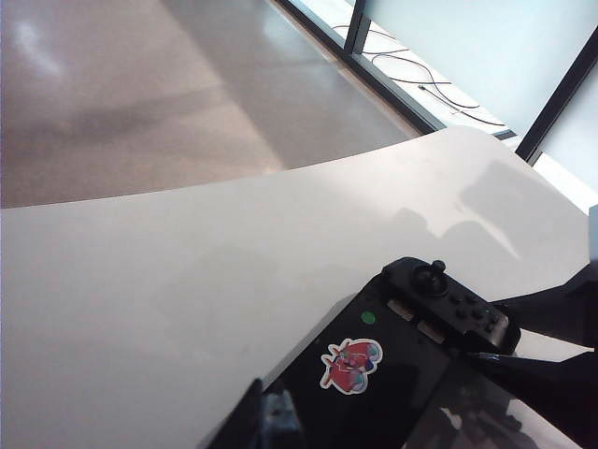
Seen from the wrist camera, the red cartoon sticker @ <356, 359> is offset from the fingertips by 4.0 cm to the right.
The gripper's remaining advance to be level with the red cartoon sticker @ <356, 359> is 13.7 cm.
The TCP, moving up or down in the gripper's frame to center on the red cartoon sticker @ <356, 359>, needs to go 13.3 cm down.
